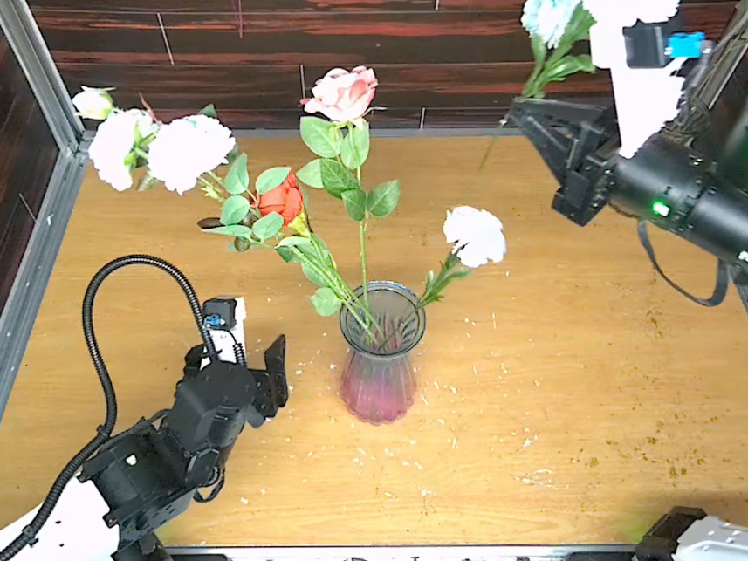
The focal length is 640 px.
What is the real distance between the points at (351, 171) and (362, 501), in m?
0.431
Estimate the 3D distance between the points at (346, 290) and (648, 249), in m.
0.352
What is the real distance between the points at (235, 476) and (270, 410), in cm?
18.9
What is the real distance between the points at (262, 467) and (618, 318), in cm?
57.0
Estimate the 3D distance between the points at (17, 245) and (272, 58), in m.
0.540
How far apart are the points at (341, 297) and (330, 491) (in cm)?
28.3
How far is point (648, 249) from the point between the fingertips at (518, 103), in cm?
15.0
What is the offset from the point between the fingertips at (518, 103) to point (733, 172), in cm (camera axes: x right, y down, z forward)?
9.1, 6.1, -13.8
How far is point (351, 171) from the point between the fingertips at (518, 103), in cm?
24.3
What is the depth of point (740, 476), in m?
0.840
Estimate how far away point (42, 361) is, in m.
0.941
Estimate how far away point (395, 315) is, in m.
0.782
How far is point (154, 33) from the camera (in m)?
1.066
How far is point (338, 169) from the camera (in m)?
0.710
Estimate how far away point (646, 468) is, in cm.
84.1
